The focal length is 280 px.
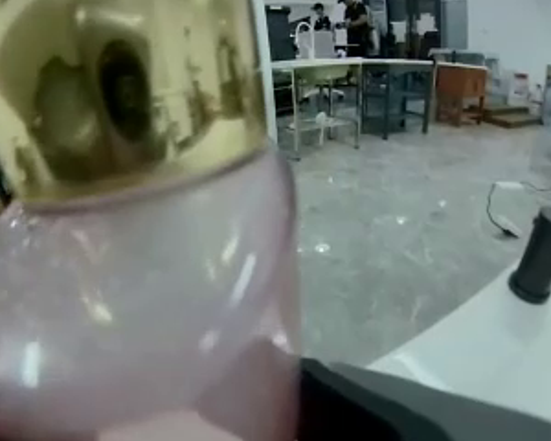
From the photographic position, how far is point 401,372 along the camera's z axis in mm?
200

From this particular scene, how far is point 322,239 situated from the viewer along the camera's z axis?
53.78 inches

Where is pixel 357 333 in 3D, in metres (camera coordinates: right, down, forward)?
(0.279, 0.371, 0.895)

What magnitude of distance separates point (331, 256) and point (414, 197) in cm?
80.4

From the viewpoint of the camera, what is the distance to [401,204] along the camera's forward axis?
161.7cm

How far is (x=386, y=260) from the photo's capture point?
1.213m

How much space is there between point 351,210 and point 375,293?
639 mm

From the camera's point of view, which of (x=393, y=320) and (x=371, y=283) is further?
(x=371, y=283)

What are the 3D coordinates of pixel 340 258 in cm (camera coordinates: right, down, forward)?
(29.1, 16.5, 124.2)

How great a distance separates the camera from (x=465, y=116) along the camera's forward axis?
3.285 meters

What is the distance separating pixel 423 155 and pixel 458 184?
61.4 cm

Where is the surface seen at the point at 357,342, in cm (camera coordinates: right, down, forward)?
(27.3, 39.0, 86.5)

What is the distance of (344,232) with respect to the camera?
1415 millimetres

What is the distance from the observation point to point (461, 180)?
1854mm

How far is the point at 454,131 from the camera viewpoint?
3050mm

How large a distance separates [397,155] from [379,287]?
5.451 ft

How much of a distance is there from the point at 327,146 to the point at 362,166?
0.610 meters

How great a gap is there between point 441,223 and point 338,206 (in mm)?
568

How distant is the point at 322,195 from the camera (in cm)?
177.7
